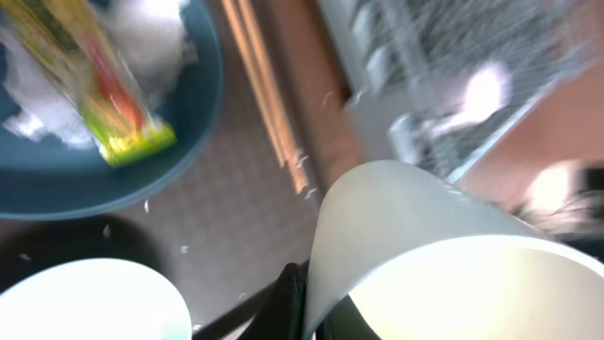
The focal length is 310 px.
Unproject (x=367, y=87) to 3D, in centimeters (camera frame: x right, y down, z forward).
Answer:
(6.7, -8.8, 32.5)

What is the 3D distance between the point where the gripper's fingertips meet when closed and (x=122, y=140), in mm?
190

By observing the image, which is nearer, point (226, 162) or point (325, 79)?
point (226, 162)

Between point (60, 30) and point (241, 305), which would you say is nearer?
point (60, 30)

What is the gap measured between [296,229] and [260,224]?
43 millimetres

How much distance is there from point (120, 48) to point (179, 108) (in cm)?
5.7

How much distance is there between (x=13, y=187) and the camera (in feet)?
0.593

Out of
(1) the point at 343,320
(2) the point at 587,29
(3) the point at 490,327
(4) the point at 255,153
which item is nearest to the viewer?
(1) the point at 343,320

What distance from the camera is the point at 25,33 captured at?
0.184m

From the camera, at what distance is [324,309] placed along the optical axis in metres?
0.066

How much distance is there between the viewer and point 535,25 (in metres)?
0.549

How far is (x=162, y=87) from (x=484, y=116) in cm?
33.0

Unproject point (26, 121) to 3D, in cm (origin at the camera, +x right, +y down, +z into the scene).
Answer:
(-18.5, -3.3, 20.2)

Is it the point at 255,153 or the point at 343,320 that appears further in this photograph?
the point at 255,153

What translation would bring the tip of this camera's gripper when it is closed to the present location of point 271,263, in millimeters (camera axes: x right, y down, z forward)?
(-32, 59, 209)

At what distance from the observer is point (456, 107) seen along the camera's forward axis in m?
0.336

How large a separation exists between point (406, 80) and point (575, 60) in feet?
1.675

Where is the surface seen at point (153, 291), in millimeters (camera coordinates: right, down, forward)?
(-118, 95, 239)

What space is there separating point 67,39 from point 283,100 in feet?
0.590

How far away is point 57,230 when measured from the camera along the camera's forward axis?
0.697 feet

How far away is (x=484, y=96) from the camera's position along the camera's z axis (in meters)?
0.338

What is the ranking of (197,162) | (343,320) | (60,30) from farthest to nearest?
(197,162)
(60,30)
(343,320)

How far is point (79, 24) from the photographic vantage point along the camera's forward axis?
0.632 feet

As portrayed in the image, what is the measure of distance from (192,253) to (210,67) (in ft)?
0.509

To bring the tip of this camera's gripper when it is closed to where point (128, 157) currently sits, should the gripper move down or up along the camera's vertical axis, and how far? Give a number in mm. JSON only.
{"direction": "up", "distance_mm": 44}

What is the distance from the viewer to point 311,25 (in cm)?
34.5

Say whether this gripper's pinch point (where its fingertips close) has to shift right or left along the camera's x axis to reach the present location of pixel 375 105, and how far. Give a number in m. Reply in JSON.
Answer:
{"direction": "right", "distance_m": 0.077}
